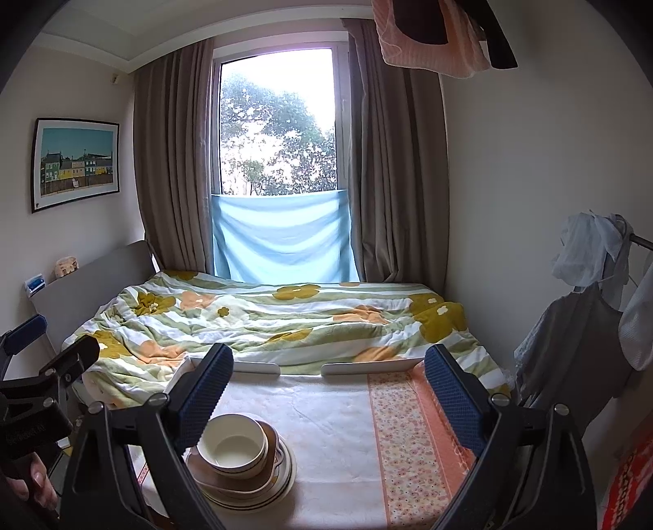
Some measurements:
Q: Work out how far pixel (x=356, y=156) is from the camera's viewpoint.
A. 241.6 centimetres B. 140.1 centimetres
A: B
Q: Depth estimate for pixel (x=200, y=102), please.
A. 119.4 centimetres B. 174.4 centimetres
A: A
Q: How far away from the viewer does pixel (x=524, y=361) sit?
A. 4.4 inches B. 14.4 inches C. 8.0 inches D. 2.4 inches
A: B
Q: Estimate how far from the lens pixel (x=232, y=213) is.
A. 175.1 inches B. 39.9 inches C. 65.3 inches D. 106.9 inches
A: C
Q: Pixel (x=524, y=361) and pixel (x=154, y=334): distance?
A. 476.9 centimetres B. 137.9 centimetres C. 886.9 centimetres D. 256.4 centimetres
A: B
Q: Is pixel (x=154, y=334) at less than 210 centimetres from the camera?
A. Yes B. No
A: A
